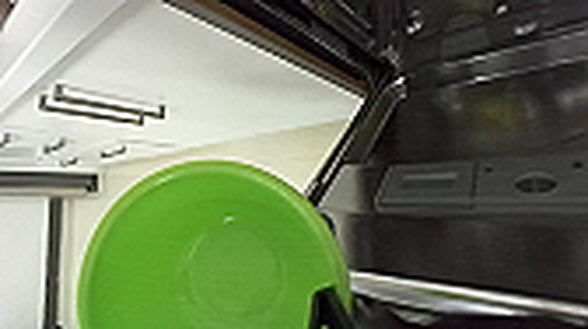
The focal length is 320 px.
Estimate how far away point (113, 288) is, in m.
0.168
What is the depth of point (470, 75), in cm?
60.9
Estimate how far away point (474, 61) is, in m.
0.603
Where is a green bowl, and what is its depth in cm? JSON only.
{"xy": [211, 253], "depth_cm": 18.7}
